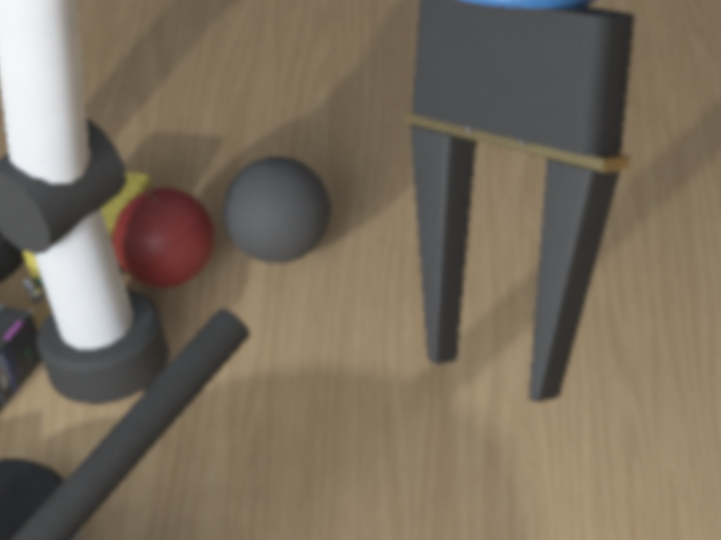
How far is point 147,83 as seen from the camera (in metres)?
1.457

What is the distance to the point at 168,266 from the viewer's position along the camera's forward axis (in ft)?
4.033

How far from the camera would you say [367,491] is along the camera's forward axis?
1.098 metres

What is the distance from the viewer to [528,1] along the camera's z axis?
878 millimetres

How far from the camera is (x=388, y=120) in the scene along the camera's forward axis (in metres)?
1.370

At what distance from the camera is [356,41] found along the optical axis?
145.4cm

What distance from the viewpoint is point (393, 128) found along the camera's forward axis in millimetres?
1361

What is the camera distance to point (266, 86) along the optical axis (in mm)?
1428

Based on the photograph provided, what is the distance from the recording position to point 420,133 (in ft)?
3.141
